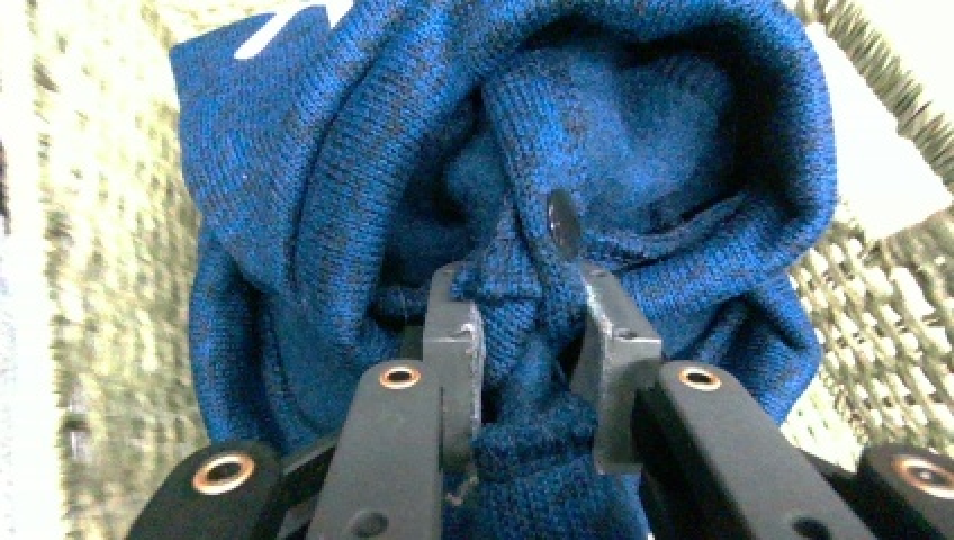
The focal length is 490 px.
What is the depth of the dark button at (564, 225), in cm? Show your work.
Physical span ≈ 1.2 cm
Endpoints: (553, 192), (575, 256)
Span in pixels = sqrt((575 - 553)^2 + (256 - 192)^2) = 68 px
Distance from the camera = focal length * physical span / span in pixels = 490 * 1.2 / 68 = 8.6 cm
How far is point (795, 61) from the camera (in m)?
0.083
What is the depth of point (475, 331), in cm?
8.1
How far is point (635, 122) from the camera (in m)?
0.096
